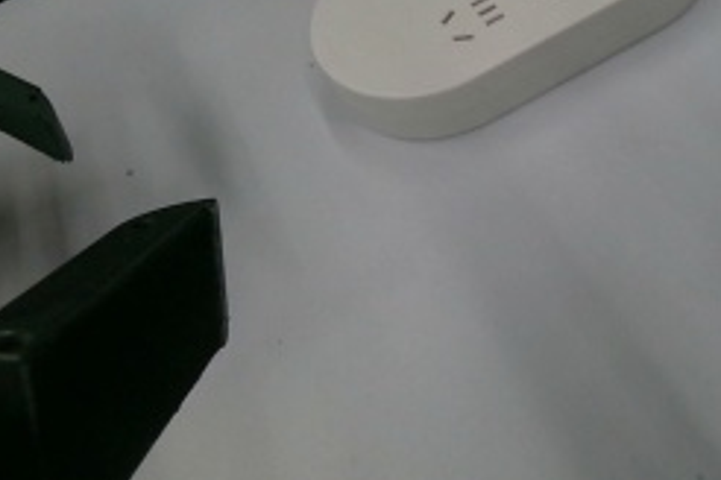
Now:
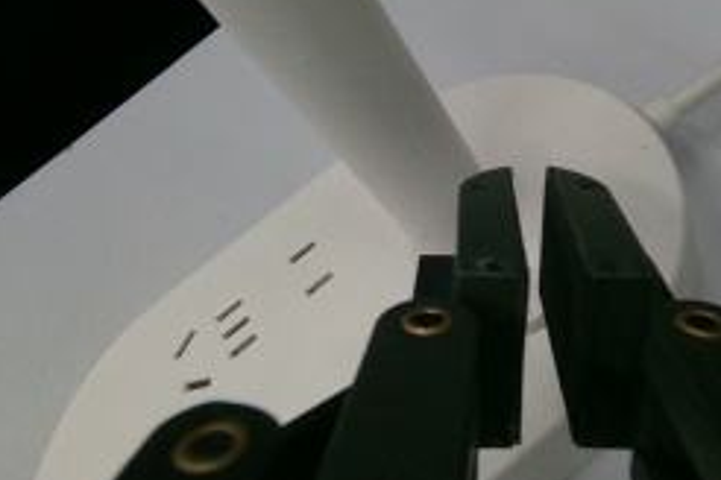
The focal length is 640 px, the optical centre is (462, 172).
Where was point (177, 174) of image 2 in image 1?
out of view
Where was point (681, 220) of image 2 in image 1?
out of view
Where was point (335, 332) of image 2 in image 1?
out of view
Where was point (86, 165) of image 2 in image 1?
out of view
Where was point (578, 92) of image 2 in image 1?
out of view
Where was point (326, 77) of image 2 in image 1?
out of view
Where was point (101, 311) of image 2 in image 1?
out of view
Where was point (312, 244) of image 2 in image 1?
out of view
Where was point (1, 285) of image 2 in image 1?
out of view
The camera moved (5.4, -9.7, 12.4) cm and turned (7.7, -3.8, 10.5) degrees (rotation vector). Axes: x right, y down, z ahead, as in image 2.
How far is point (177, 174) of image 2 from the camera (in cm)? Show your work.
In image 1: out of view, so can't triangulate
Depth ≈ 26.5 cm
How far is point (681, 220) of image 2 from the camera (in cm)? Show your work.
In image 1: out of view, so can't triangulate
Depth ≈ 13.6 cm
